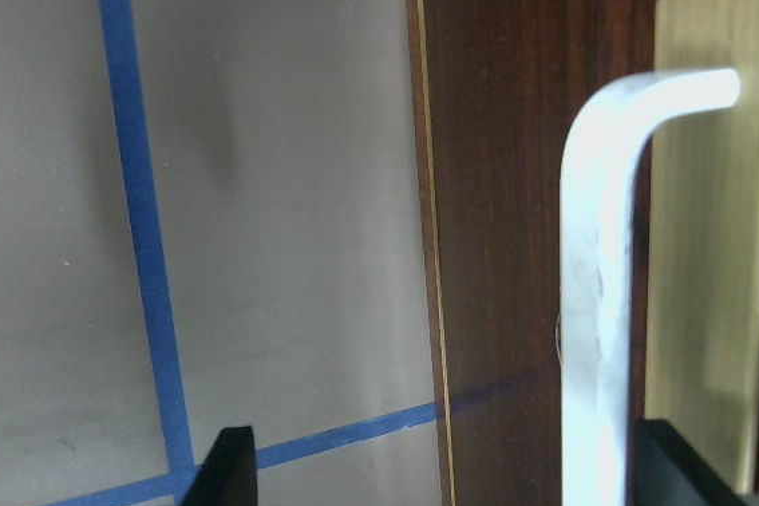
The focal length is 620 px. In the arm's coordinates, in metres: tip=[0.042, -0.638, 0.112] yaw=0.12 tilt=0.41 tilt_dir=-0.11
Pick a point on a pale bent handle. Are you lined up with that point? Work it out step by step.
Pale bent handle: pixel (597, 293)
Where the gripper would land: (314, 300)
Offset right in the image ≈ 0.013 m
Offset up in the image ≈ 0.050 m
Image right, in the arm's axes = (cos(yaw), sin(yaw)) = (cos(0.12), sin(0.12)) = (0.993, 0.120)
Image up, in the arm's axes = (-sin(yaw), cos(yaw)) = (-0.120, 0.993)
Move = offset right × image right + offset up × image up = 0.013 × (0.993, 0.120) + 0.050 × (-0.120, 0.993) = (0.007, 0.051) m
New position = tip + move = (0.042, -0.638) + (0.007, 0.051) = (0.049, -0.587) m
Length of the move = √(0.007² + 0.051²) = 0.051 m
Lined up (within 0.02 m)? 0.051 ≥ 0.02, so no
